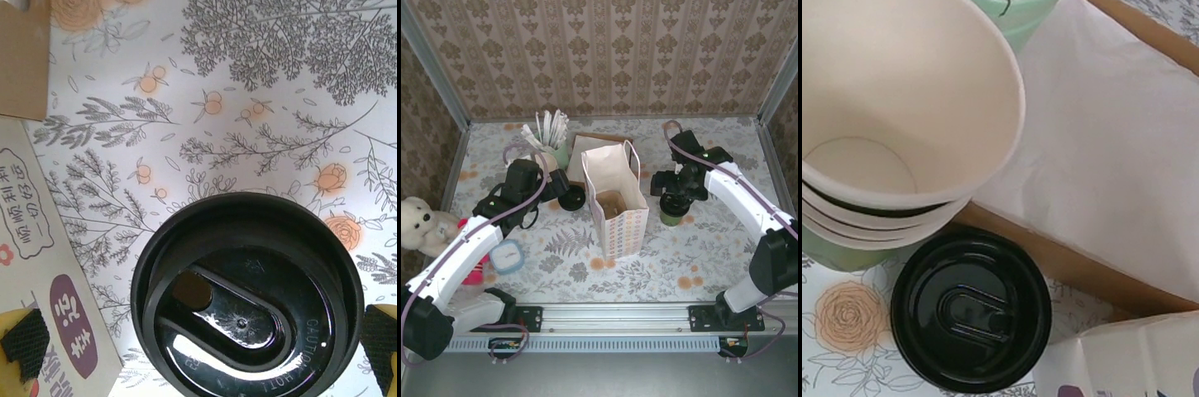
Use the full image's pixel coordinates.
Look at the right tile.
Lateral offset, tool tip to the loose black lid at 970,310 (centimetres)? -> left 1.3
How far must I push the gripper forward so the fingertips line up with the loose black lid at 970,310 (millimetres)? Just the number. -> 160
